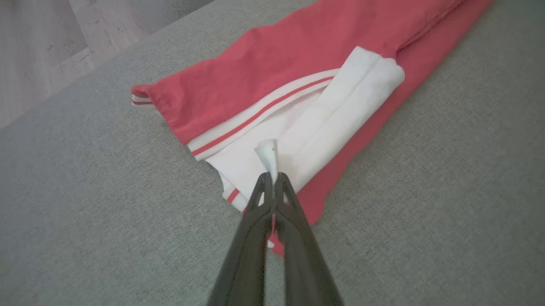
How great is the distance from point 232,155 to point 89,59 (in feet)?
3.275

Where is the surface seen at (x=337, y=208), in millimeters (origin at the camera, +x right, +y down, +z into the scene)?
(44, 31, 140)

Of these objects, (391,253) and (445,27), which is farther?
(445,27)

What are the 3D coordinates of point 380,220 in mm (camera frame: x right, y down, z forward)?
(72, 39, 137)

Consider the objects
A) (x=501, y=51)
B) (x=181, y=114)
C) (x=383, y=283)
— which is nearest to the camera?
(x=383, y=283)

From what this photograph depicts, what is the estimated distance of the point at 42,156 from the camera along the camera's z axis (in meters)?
0.185

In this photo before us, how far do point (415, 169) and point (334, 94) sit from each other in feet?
0.259

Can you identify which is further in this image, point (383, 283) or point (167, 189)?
point (167, 189)

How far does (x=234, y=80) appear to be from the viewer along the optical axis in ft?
0.531

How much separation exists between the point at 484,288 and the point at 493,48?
0.668 ft

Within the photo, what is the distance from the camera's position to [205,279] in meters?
0.132

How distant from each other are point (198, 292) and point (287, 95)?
14.6 centimetres

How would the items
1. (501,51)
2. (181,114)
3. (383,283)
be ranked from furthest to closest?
(501,51) > (181,114) > (383,283)

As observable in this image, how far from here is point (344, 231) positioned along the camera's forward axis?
0.136 metres

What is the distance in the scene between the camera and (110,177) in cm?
16.4

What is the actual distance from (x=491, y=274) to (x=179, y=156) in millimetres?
230

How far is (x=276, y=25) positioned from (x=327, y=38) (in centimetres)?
4.6

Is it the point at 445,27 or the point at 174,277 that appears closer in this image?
the point at 174,277

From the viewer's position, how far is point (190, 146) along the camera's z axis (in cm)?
15.4

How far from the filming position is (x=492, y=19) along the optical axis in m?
0.188

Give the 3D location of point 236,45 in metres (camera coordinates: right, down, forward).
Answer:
(-0.030, -0.098, 0.173)

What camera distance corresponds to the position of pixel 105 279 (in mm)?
137

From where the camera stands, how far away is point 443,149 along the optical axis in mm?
149
